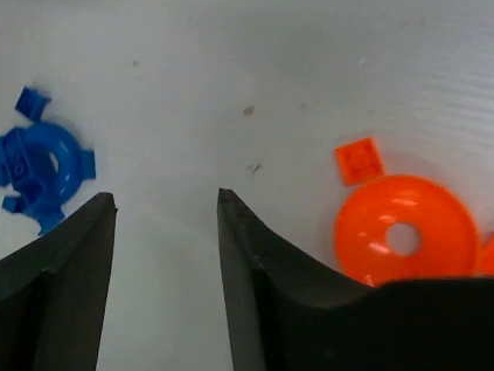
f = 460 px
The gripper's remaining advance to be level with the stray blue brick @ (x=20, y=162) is 7.2 centimeters.
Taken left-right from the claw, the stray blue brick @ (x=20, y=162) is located 8.3 centimeters to the left.
